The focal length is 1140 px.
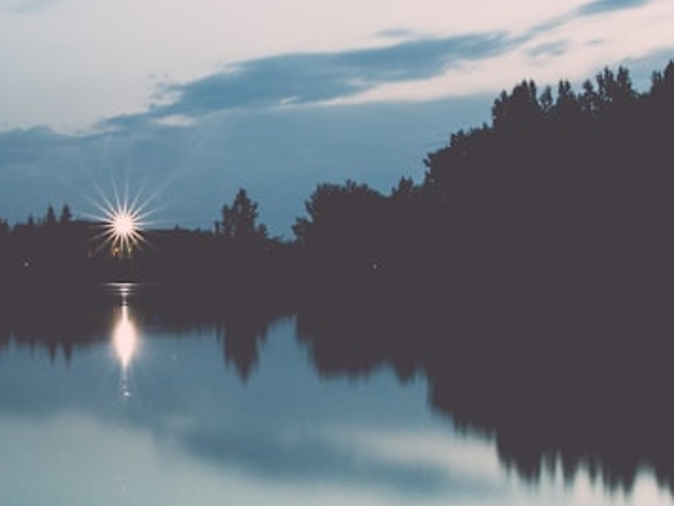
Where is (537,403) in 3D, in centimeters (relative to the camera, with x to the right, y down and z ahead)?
(666, 519, 4083)

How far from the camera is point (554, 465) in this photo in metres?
28.3

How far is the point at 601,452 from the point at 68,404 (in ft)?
62.3

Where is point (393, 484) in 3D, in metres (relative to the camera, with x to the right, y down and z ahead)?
(1.17, 5.13, 25.70)

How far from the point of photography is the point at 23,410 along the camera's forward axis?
125 ft

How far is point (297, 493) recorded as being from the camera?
24500 millimetres

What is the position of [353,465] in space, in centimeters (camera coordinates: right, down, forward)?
(34, 523, 2832)

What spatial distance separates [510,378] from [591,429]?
15.2 m

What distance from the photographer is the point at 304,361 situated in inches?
2400

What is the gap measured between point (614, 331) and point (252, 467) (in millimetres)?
50911

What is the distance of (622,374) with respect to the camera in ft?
161

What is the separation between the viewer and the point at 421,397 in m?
43.9

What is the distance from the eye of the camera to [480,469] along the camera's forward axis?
27854 mm

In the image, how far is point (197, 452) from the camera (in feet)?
98.5

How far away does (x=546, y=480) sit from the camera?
26314 millimetres
